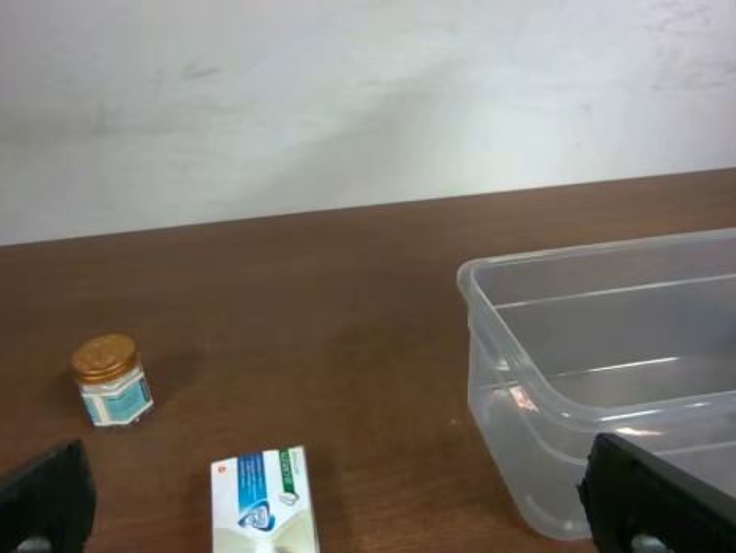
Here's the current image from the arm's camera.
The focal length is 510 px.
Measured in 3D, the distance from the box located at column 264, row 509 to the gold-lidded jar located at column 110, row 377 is 13 cm.
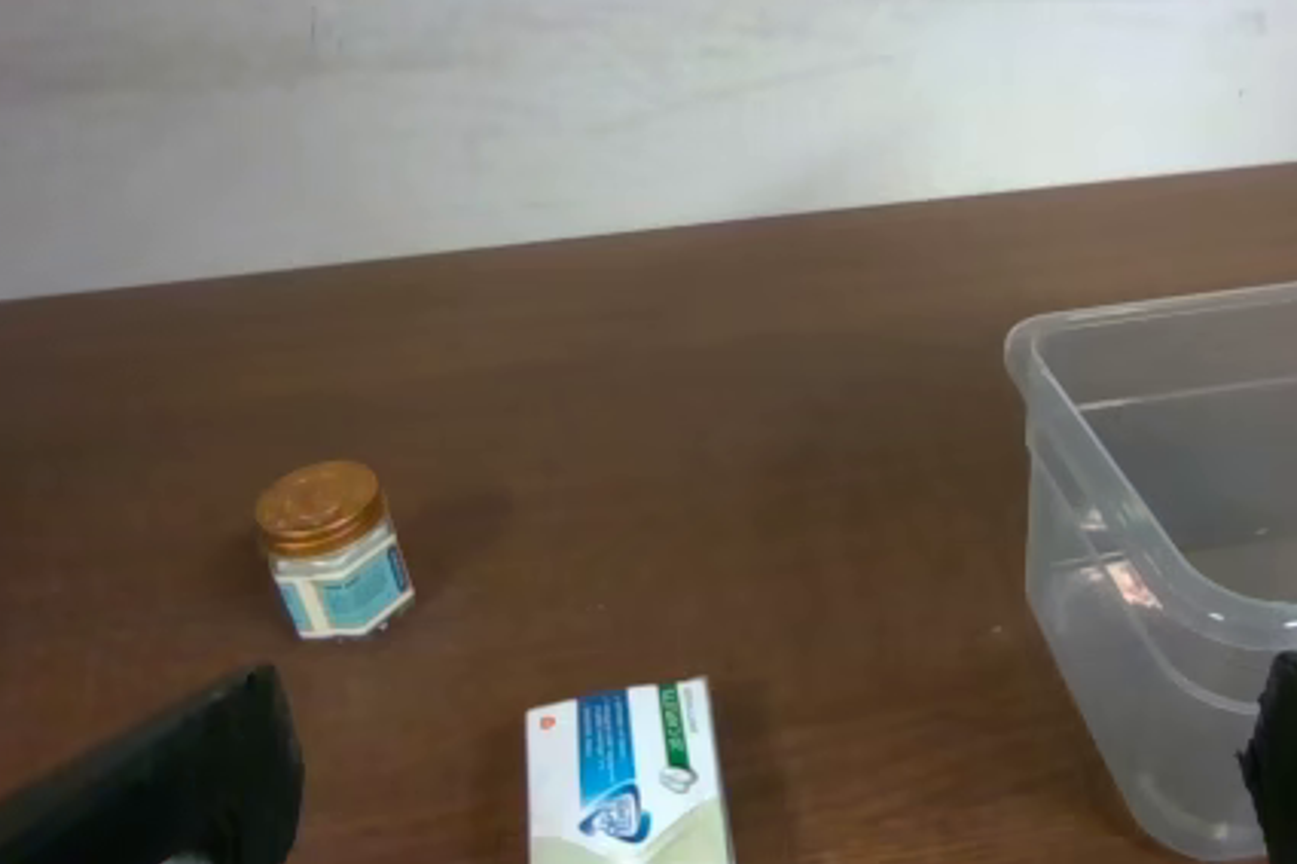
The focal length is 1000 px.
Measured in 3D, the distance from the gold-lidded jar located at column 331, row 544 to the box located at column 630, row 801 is 13 cm.
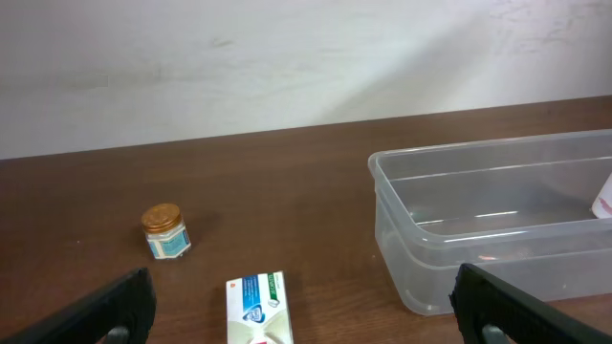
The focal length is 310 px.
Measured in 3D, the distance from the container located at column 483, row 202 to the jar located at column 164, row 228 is 34 cm.
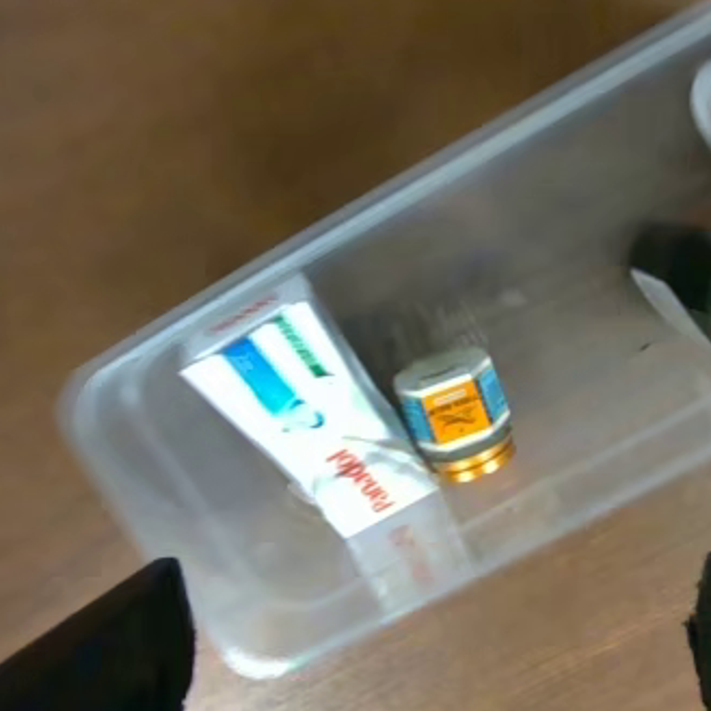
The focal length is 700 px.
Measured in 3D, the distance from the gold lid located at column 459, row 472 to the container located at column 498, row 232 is 11 cm.
